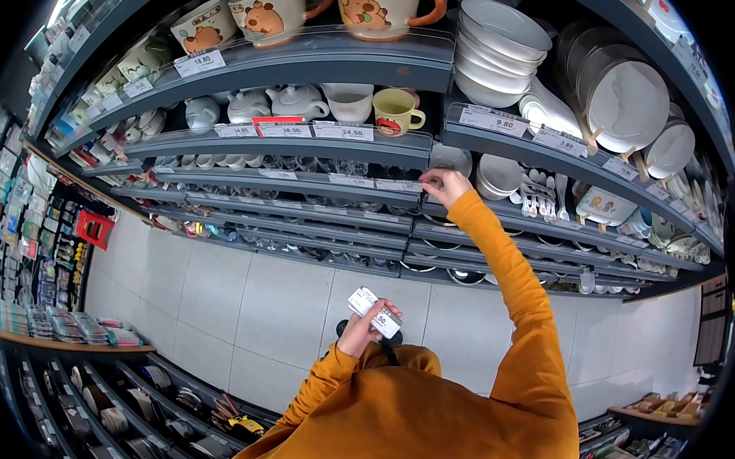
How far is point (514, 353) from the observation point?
30.3 centimetres

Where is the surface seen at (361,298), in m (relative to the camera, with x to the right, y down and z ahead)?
(-0.010, 0.125, 0.446)

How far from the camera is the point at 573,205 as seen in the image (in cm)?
55.2

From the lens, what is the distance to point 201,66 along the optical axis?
25.2 cm

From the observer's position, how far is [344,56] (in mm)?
274

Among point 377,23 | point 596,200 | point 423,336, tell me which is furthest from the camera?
point 423,336

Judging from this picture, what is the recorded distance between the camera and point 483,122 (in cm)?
30.8

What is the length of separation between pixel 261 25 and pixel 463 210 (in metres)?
0.432

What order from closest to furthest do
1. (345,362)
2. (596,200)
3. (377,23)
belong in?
(377,23) < (345,362) < (596,200)

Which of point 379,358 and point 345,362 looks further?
point 379,358

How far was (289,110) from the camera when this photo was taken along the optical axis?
39.6 centimetres

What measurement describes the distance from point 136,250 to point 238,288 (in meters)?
1.428

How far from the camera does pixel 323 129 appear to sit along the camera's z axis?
0.396 metres

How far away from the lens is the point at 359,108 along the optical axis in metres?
0.357

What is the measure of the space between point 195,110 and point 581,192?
99.9cm

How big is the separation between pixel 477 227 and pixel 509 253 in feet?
0.241

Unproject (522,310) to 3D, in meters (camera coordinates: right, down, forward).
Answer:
(0.267, 0.137, 0.359)

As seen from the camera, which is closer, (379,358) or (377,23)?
(377,23)

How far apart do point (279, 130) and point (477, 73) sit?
13.25 inches

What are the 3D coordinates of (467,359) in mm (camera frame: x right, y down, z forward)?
(608, 772, 1284)

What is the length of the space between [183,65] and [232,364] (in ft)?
5.920

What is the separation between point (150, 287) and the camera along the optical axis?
5.390ft

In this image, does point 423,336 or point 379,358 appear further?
point 423,336
